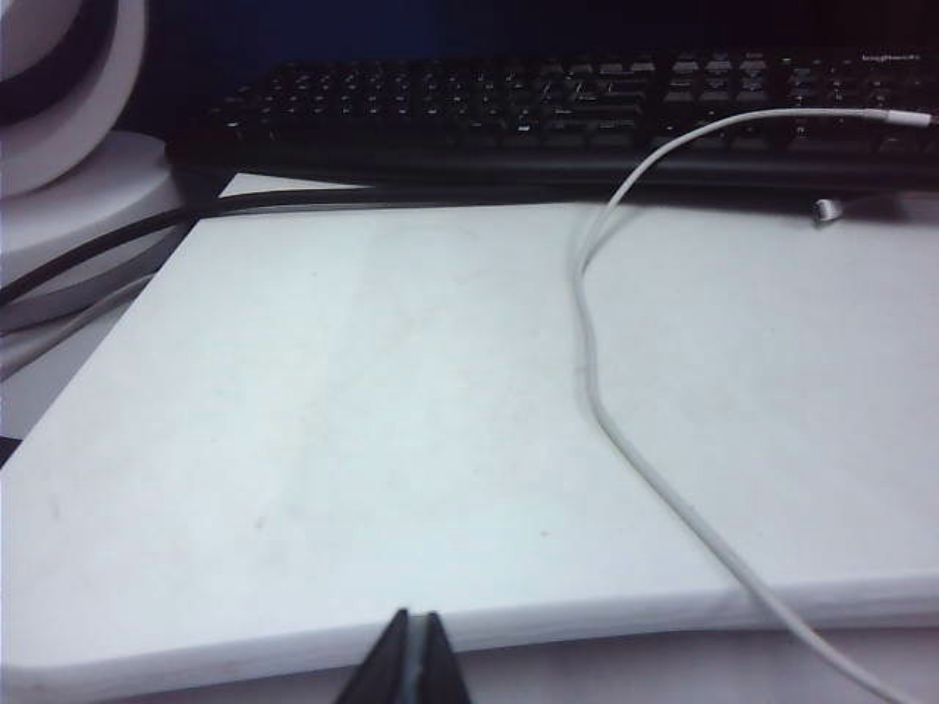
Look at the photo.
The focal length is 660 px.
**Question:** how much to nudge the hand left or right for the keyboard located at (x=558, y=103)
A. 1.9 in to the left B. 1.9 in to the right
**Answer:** B

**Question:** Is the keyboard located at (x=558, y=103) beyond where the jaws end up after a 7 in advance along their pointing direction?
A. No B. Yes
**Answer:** B

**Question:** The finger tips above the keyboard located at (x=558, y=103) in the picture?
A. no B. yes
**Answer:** A

